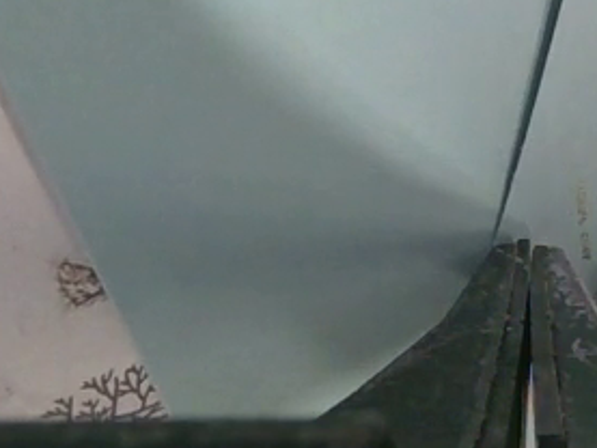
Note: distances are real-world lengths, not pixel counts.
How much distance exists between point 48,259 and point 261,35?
34 millimetres

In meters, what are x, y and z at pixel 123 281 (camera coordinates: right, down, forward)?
(-0.019, 0.006, 0.118)

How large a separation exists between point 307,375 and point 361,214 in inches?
1.04

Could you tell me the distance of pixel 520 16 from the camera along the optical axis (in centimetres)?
12.5

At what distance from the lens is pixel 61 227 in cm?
11.1

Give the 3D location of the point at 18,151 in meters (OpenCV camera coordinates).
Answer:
(-0.027, -0.008, 0.104)

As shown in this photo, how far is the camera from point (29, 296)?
113 millimetres

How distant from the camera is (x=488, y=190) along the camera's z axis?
0.458 feet

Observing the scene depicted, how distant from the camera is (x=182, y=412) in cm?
13.2

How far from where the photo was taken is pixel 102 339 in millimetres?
121

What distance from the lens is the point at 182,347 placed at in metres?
0.127

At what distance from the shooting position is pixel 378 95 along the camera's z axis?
121 millimetres

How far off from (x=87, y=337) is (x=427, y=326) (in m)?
0.053

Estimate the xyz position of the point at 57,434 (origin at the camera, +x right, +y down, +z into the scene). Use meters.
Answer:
(-0.008, 0.008, 0.038)

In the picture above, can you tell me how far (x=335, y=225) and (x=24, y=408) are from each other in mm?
42

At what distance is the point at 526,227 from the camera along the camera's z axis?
0.485 ft

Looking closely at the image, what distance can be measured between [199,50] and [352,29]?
0.75 inches

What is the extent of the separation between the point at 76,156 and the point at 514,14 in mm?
59
